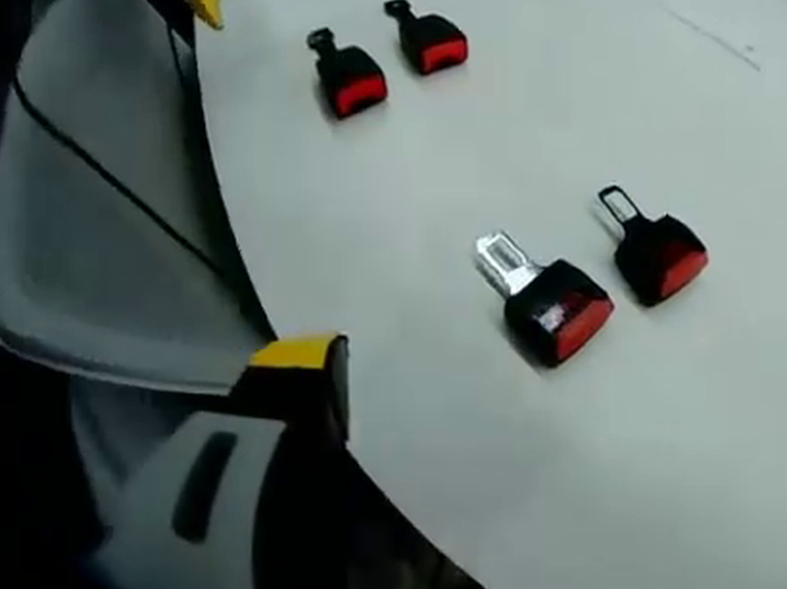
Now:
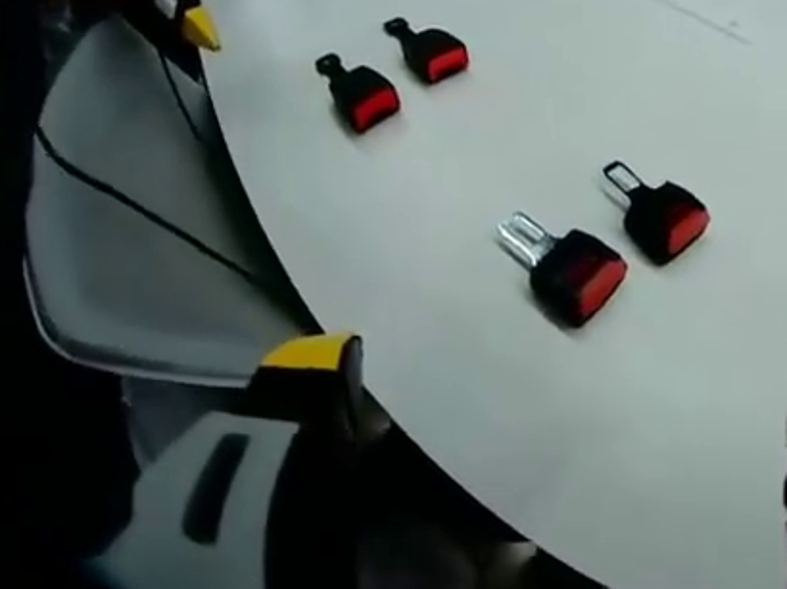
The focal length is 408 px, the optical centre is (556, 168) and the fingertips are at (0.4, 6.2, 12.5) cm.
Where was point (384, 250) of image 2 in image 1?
[353, 254]
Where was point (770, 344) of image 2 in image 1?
[755, 398]
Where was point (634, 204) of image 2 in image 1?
[628, 236]
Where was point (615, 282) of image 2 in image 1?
[598, 323]
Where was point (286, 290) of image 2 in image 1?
[245, 288]
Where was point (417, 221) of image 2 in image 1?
[391, 226]
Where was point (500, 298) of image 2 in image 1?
[470, 326]
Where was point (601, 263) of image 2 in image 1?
[586, 301]
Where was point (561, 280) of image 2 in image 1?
[540, 314]
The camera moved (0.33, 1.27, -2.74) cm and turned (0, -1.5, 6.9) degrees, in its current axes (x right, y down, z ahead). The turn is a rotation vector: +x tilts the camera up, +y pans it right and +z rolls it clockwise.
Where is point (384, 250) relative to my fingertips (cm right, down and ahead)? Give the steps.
Same point in image 1: (353, 254)
Lens distortion: too large to triangulate
Depth ≈ 26.2 cm
Right of the camera ≈ -11.9 cm
Down from the camera ≈ 5.7 cm
Offset = (right, down, depth) - fingertips = (-11.9, 5.7, 26.2) - (0.4, 6.2, 12.5) = (-12.3, -0.5, 13.7) cm
If I closed now, would that point be between the fingertips? no
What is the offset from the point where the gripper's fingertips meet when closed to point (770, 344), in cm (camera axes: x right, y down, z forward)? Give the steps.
Same point in image 1: (755, 398)
Lens distortion: too large to triangulate
Depth ≈ 23.4 cm
Right of the camera ≈ 14.8 cm
Down from the camera ≈ 12.2 cm
Offset = (right, down, depth) - fingertips = (14.8, 12.2, 23.4) - (0.4, 6.2, 12.5) = (14.4, 6.0, 10.9) cm
If I closed now, would that point be between the fingertips? no
